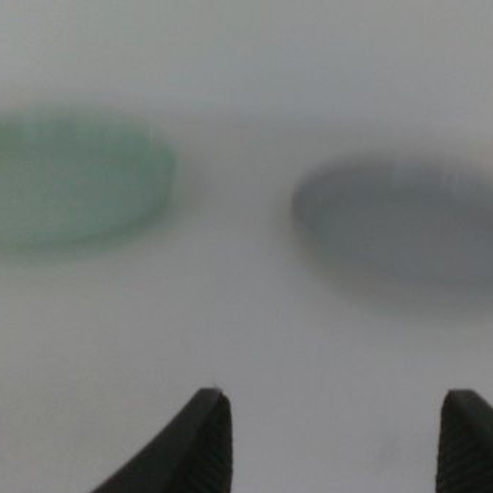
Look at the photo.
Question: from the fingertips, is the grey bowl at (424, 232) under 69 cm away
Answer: Yes.

